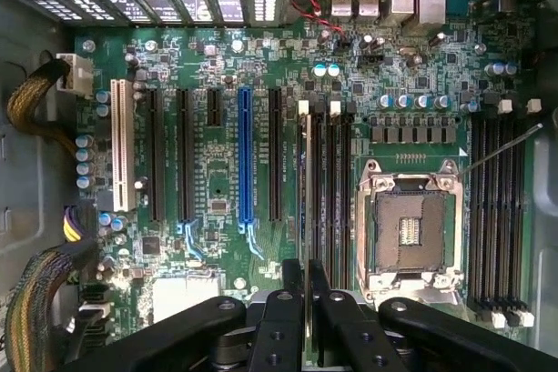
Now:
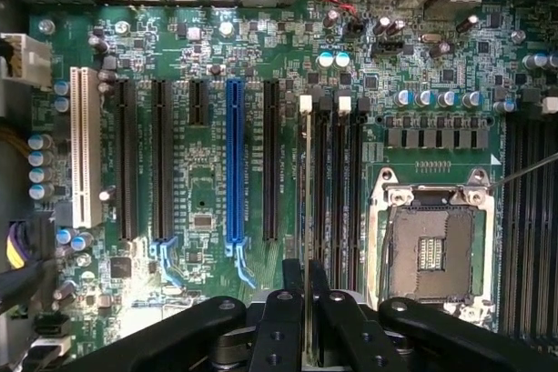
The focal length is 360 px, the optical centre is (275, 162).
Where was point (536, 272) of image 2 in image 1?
[498, 246]
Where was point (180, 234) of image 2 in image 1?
[200, 217]
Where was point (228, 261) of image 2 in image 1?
[240, 238]
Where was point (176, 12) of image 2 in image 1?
[195, 32]
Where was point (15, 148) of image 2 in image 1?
[64, 147]
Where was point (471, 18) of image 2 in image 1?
[439, 35]
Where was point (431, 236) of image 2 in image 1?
[410, 217]
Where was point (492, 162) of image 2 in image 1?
[460, 154]
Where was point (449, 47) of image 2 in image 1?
[421, 59]
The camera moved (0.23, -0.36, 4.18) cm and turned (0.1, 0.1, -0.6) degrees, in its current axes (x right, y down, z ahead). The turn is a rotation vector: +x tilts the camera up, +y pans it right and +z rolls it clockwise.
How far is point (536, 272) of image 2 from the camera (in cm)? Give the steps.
In image 1: (498, 246)
Lens distortion: small
Without the rotation = (498, 246) rotated by (-0.1, -0.1, 0.6) degrees = (496, 249)
Shift in x = 496 - 536 = -40 px
Pixels from centre = 496 - 275 = 221 px
Depth = (focal length × move right - pixels from centre × move ahead) / shift = (360 × 0.23 - 221 × 4.18) / (-40) = (82.8 - 923.78) / (-40) = -840.98 / (-40) = 21.0 cm
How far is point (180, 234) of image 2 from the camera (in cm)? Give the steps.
In image 1: (200, 217)
Lens distortion: small
Without the rotation = (200, 217) rotated by (-0.1, -0.1, 0.6) degrees = (199, 217)
Shift in x = 199 - 180 = 19 px
Pixels from centre = 199 - 275 = -76 px
Depth = (focal length × move right - pixels from centre × move ahead) / shift = (360 × 0.23 - (-76) × 4.18) / 19 = (82.8 - (-317.68)) / 19 = 400.48 / 19 = 21.1 cm
